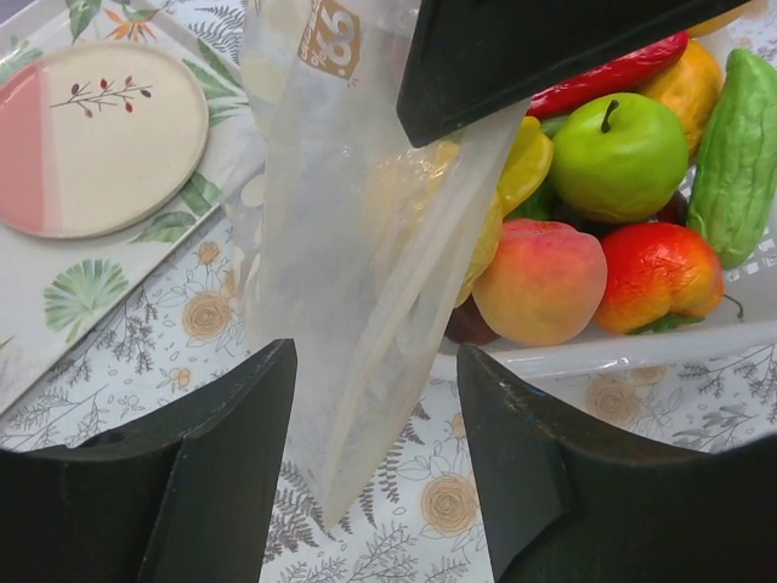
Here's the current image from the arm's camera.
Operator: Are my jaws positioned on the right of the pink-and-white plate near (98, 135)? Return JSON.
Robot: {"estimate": true}
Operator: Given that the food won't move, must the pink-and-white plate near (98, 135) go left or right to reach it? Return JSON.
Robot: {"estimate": "right"}
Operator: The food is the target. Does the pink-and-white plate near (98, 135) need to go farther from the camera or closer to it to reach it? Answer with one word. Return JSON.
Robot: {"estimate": "closer"}
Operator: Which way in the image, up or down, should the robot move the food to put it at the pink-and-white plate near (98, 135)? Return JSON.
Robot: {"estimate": "up"}
